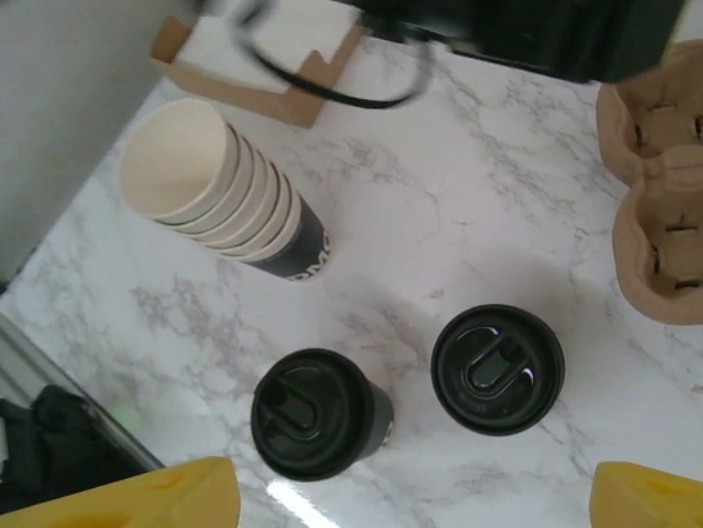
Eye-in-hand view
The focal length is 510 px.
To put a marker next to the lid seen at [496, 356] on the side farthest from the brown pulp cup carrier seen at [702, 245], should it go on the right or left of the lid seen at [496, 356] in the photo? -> left
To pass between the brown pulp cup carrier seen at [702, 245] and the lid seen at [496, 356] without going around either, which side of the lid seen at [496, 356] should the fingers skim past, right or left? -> right
